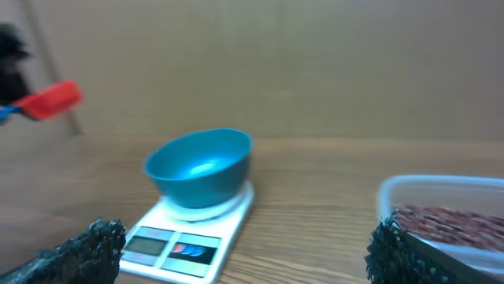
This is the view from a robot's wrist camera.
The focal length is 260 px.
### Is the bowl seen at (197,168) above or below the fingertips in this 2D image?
In the 2D image, the bowl seen at (197,168) is above the fingertips.

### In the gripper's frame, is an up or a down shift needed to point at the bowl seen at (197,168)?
In the tool frame, pointing straight at the bowl seen at (197,168) requires the gripper to move down.

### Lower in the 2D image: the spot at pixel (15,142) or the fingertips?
In the 2D image, the fingertips appear lower than the spot at pixel (15,142).

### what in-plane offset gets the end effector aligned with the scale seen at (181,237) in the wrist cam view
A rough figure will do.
Adjust 4 inches to the left and 8 inches down.

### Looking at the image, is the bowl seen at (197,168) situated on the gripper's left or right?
I'm going with left.

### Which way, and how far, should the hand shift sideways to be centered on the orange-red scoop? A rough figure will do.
It's 9 inches to the left.

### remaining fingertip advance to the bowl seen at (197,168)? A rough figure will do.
13 inches from the fingertips.

